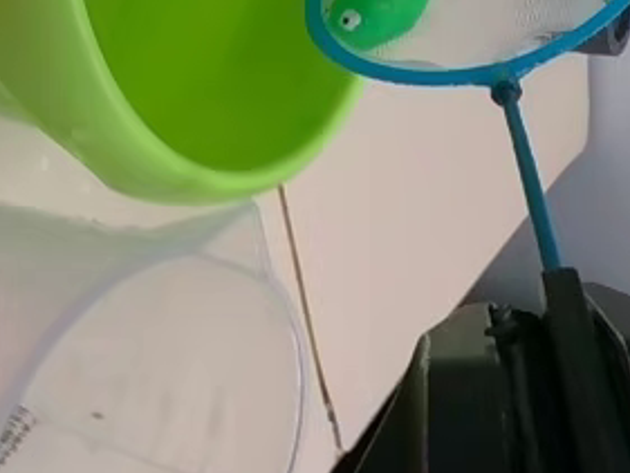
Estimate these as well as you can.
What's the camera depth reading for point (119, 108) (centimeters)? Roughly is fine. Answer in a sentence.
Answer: That's 17 cm.
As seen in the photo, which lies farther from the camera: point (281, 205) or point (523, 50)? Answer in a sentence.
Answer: That's point (281, 205).
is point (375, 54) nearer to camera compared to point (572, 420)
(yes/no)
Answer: no
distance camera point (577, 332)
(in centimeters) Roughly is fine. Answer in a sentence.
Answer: The camera is 7 cm from point (577, 332).
